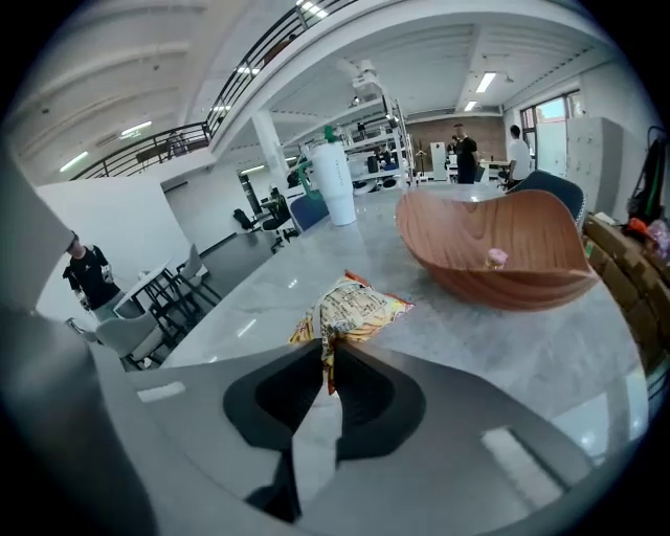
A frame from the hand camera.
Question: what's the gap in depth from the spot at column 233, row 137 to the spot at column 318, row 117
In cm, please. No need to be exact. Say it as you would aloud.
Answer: ninety centimetres

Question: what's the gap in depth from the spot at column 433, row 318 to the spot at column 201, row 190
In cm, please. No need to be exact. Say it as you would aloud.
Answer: three hundred eighty-one centimetres

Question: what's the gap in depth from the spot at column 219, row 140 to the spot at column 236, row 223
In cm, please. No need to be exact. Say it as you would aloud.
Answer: two hundred thirty-five centimetres

